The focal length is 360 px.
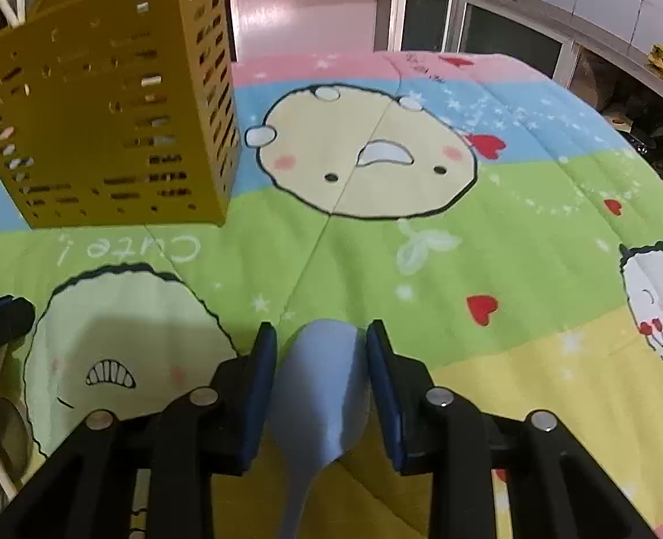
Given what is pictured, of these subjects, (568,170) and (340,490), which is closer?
(340,490)

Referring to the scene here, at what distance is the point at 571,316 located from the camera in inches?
5.39

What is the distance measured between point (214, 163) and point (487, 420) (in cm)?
15.7

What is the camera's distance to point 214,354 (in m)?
0.137

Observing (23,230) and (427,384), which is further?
(23,230)

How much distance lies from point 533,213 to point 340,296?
0.121m

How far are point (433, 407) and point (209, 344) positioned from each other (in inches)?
3.86

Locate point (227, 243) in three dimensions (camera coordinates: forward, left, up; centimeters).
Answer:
(17.2, 5.2, 1.3)

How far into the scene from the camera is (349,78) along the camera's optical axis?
0.264 meters

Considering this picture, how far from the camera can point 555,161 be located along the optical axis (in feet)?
0.679

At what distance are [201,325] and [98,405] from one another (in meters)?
0.059

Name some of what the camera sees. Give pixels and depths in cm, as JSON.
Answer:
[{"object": "pale blue spoon", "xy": [327, 388], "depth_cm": 10.7}]

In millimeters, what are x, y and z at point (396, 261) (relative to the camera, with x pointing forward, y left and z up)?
(160, -30, 3)

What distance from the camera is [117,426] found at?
0.063m

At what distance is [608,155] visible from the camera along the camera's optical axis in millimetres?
205

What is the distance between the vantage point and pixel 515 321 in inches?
5.44

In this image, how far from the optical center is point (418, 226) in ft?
0.563

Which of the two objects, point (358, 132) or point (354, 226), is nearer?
point (354, 226)
